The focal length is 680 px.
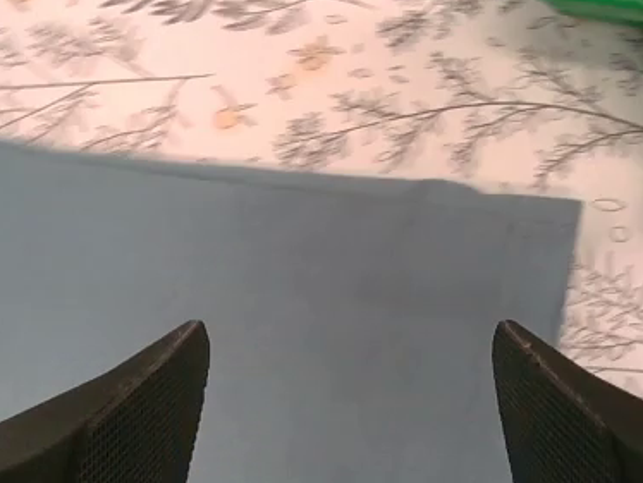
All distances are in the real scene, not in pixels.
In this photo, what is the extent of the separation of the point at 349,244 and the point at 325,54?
0.07 m

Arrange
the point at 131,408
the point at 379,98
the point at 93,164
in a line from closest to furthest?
the point at 131,408 < the point at 379,98 < the point at 93,164

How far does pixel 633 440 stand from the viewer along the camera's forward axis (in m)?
0.08

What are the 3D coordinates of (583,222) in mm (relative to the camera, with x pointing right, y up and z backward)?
(95, 7, -239)

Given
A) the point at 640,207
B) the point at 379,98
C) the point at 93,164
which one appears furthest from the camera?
the point at 93,164

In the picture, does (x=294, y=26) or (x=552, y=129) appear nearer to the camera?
(x=552, y=129)

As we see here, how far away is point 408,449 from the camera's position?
0.834ft

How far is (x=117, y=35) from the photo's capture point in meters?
0.28

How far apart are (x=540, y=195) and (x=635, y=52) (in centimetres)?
6.0

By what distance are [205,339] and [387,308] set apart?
11.8 centimetres

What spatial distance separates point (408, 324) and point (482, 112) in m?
0.08

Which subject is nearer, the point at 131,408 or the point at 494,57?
the point at 131,408

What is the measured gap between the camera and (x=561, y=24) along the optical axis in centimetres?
24.0

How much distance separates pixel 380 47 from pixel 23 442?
0.21 m

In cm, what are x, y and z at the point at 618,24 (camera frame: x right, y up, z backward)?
(10.6, 7.7, -23.6)

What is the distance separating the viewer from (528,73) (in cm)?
24.3

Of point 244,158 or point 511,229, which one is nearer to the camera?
point 511,229

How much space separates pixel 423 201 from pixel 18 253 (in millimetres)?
173

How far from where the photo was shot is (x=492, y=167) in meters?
0.25

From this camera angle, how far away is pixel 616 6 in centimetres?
18.0

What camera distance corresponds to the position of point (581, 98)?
23.9cm

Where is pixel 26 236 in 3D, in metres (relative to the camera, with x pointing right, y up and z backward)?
(-0.124, 0.002, -0.291)

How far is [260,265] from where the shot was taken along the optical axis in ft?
0.88
